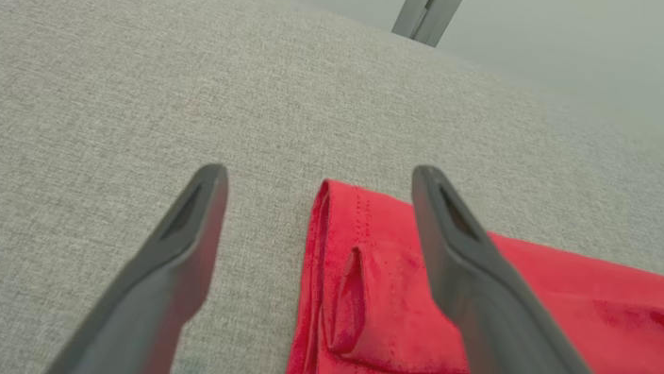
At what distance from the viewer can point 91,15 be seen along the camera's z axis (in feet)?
0.823

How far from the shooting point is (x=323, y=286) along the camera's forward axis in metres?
0.164

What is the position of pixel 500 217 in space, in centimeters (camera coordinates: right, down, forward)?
(8.8, 1.5, 24.5)

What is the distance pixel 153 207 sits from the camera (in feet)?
0.586

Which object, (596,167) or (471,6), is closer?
(596,167)

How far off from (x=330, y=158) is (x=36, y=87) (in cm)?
14.3

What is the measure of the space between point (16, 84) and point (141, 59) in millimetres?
62

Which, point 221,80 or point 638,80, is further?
point 638,80

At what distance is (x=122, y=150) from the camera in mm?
192

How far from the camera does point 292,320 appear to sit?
16.9 centimetres

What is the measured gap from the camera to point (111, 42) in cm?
23.9

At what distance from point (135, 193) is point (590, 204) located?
25.7cm

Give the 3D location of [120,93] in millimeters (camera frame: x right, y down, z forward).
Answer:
(-102, -45, 214)

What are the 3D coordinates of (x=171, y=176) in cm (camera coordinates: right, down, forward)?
(-6.8, -0.5, 19.2)

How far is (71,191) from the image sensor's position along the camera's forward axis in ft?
0.562

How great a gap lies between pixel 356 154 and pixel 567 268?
113mm

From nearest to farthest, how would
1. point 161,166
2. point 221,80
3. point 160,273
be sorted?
1. point 160,273
2. point 161,166
3. point 221,80

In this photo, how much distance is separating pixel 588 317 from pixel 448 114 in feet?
0.492

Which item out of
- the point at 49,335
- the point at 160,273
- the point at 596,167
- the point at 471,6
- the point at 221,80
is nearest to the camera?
the point at 160,273

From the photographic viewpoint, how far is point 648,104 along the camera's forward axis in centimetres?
76.2

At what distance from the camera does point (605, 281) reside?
0.718 ft

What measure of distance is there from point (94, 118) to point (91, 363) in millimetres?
166

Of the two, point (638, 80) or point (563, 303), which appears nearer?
point (563, 303)
